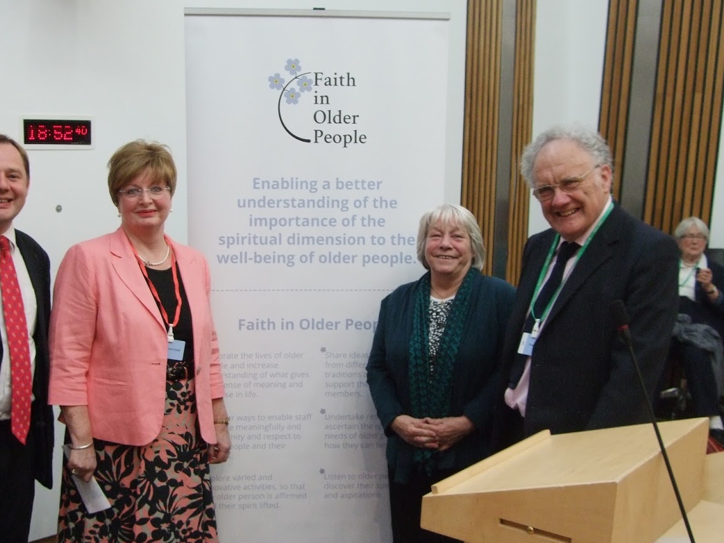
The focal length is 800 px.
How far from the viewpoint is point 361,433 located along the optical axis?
2832 mm

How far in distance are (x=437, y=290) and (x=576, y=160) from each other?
0.77m

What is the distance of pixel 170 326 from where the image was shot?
2385 millimetres

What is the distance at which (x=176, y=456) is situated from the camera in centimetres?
243

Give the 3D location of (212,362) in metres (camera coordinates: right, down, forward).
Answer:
(-0.49, 0.30, 2.60)

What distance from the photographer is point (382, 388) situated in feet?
8.77

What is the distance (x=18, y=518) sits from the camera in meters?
2.37

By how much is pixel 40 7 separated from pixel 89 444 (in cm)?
197

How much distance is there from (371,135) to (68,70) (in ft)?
5.01

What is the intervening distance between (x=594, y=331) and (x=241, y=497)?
1.39 m

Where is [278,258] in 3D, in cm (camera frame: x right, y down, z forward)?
(-29, -5, 274)

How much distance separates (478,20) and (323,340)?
2.89 metres

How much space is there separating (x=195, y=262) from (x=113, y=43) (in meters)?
1.55

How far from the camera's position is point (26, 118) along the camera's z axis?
328cm

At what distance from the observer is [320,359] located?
9.14 ft

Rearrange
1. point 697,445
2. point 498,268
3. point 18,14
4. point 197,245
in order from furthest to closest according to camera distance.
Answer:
point 498,268 > point 18,14 > point 197,245 > point 697,445

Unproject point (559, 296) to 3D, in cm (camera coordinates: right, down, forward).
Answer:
(52, 6, 212)

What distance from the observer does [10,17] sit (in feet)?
10.5

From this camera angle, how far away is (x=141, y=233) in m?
2.41

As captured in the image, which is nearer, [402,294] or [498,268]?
[402,294]

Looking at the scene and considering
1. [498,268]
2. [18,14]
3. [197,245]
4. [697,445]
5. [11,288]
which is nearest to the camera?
[697,445]

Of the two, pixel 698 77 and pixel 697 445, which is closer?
pixel 697 445

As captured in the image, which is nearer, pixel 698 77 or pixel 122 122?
pixel 122 122
